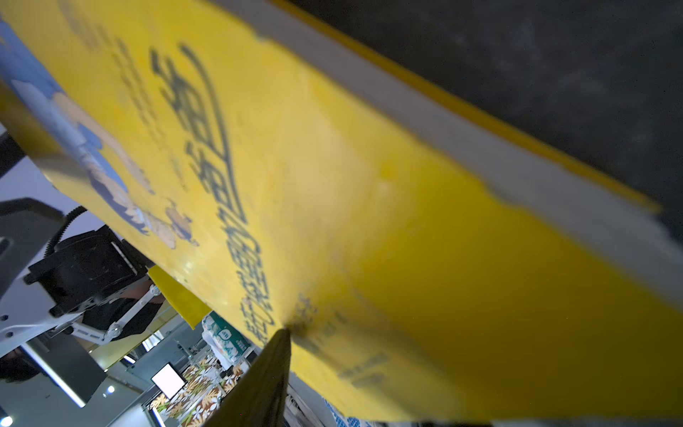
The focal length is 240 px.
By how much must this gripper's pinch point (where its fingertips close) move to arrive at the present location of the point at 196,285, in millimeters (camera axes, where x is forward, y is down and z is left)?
(40, -8, 83)

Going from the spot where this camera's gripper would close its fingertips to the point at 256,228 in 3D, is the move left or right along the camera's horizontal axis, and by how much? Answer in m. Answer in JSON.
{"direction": "left", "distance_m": 0.024}

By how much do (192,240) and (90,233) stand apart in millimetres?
349

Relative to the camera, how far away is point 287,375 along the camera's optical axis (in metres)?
0.092

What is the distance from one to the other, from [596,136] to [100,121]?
0.122 meters

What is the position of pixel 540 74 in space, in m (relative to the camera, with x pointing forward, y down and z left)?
(0.035, -0.018, -0.029)

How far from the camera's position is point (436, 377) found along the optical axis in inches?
2.47

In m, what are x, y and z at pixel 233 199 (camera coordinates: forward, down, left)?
(0.065, -0.002, 0.030)

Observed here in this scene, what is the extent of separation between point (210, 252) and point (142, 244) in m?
0.089

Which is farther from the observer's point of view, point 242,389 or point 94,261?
point 94,261

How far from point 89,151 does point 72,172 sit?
0.054 meters

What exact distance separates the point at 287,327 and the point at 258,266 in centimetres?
3.6

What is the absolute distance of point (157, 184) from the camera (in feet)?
0.276

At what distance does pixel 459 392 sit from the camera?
62 millimetres

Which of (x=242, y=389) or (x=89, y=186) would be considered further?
(x=89, y=186)

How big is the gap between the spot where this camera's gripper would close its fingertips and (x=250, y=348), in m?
0.689

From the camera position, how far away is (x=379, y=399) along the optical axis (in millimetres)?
93

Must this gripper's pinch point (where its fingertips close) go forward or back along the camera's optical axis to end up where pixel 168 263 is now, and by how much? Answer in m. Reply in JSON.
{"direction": "forward", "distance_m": 0.048}

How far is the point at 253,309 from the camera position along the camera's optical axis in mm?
109

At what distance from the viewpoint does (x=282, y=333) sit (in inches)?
3.55

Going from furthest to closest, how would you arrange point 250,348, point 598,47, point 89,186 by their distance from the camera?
1. point 250,348
2. point 89,186
3. point 598,47

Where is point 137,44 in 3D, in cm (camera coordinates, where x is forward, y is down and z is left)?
(4.9, -3.1, 4.3)

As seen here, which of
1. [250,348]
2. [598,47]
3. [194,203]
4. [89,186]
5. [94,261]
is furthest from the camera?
[250,348]

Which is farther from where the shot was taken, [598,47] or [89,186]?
[89,186]

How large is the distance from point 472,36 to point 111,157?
120mm

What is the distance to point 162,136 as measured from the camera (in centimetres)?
6.3

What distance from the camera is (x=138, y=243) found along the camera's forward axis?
0.158 m
